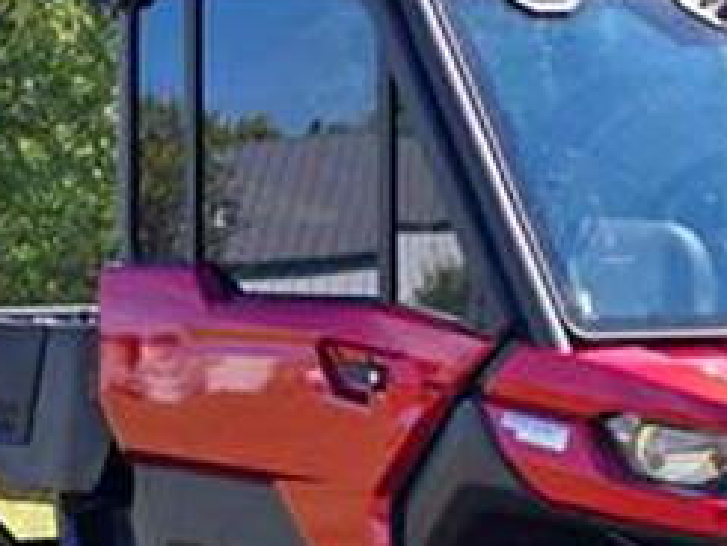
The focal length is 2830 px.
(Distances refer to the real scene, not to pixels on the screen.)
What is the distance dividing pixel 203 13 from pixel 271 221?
52 cm

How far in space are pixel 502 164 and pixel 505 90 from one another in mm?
203

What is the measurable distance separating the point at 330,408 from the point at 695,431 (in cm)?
95

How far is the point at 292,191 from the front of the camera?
6.02m

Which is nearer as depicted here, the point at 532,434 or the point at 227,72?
the point at 532,434

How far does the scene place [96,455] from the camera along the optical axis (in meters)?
6.59

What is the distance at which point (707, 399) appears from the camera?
5045 millimetres

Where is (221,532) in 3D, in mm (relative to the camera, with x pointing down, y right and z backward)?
(559, -306, -6096)

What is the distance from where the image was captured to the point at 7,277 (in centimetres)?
3264

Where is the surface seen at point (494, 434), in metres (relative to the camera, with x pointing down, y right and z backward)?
(0.30, 0.24, -5.30)

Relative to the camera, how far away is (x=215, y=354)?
19.9ft

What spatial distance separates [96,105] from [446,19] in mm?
27329

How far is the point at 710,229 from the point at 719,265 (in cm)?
8

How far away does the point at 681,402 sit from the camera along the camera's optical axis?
505 centimetres

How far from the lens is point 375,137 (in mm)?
5723

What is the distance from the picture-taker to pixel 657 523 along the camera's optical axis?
16.6ft

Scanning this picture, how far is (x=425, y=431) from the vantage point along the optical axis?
5.50 meters

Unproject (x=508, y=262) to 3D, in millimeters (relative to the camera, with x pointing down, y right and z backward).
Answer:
(-20, 274, -5332)

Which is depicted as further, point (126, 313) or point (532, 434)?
point (126, 313)

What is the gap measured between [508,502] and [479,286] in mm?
422
